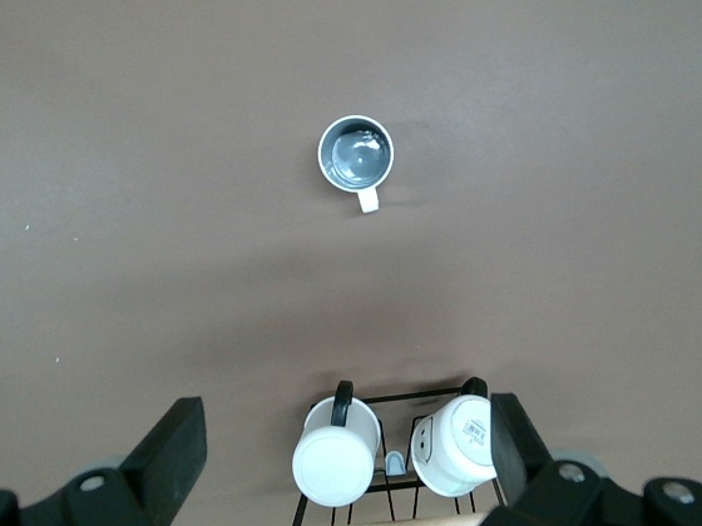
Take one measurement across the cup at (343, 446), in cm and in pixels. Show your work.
Real span ≈ 7.7 cm
Endpoints: (303, 432), (373, 457)
Apparent span = √((373 - 303)² + (457 - 432)²) = 74 px
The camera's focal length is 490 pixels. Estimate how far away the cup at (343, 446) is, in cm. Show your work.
Distance from the camera = focal length · real span / apparent span = 490 · 7.7 / 74 = 51.0 cm
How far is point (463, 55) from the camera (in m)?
0.598
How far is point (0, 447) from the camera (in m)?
0.672
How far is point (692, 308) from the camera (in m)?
0.619
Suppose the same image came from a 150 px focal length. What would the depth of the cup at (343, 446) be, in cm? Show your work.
Distance from the camera = focal length · real span / apparent span = 150 · 7.7 / 74 = 15.6 cm
